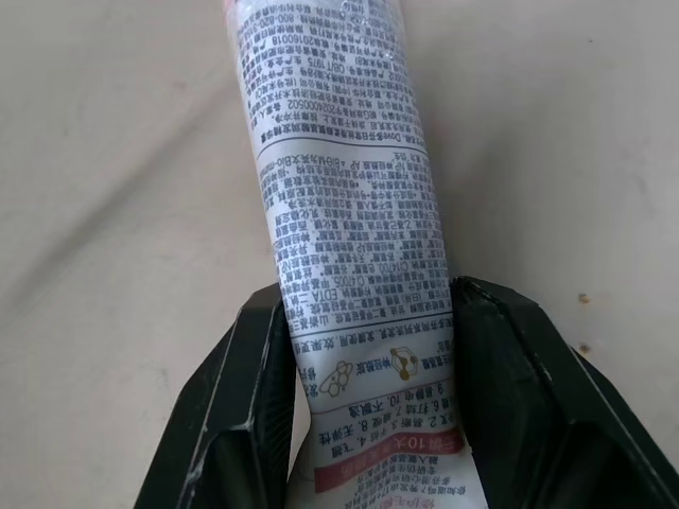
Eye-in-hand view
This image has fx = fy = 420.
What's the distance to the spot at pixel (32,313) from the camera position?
10.7 cm

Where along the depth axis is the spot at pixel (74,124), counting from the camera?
12.2 cm

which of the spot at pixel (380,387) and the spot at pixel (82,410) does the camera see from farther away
The spot at pixel (82,410)

